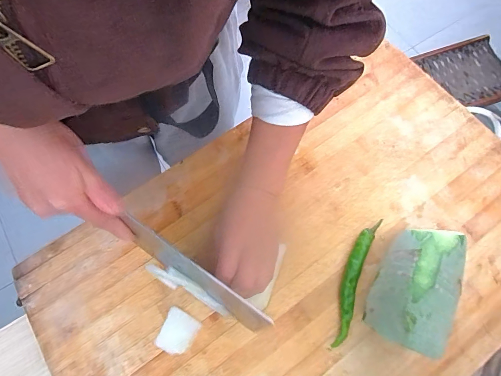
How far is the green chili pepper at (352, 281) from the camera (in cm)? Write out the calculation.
Endpoints: (368, 227), (332, 348)
Actual size: about 13.5 cm
Size in pixels = sqrt((368 - 332)^2 + (348 - 227)^2) = 126 px
Focal length: about 320 px
Depth = focal length * actual size / size in pixels = 320 * 13.5 / 126 = 34.3 cm
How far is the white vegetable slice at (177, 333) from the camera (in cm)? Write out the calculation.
Endpoints: (187, 313), (165, 352)
Actual size: about 4.6 cm
Size in pixels = sqrt((187 - 165)^2 + (352 - 313)^2) = 45 px
Depth = focal length * actual size / size in pixels = 320 * 4.6 / 45 = 32.7 cm
